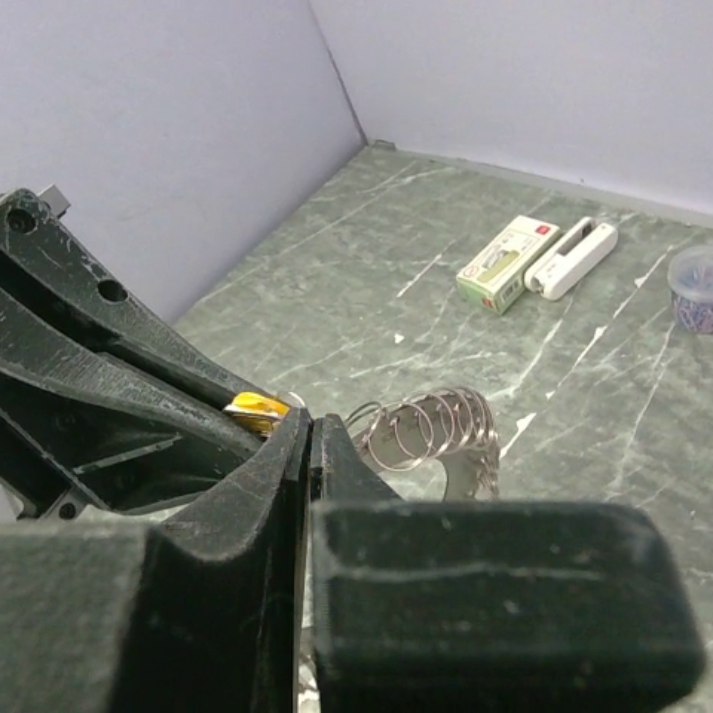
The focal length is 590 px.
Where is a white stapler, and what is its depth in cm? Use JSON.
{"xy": [587, 241], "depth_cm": 60.6}
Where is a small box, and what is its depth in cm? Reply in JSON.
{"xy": [492, 278], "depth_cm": 61.1}
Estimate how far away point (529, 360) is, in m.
0.57
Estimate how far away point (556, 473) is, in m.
0.50
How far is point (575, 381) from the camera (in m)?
0.54
